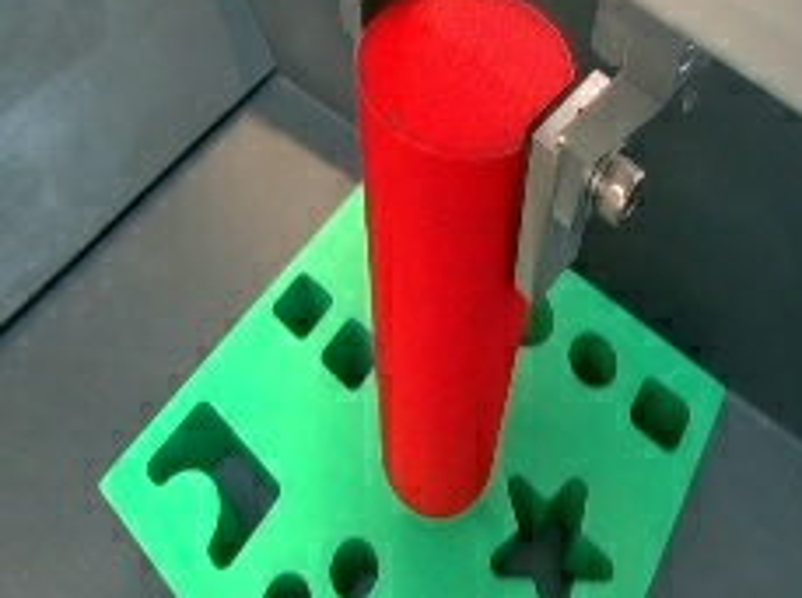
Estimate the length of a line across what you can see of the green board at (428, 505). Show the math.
Real size ~ 24.5 cm
Edge pixels: (169, 402), (647, 593)
Apparent size = sqrt((647 - 169)**2 + (593 - 402)**2) = 515 px
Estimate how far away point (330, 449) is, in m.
0.274
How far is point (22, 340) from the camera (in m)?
0.357
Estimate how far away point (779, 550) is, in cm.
30.1
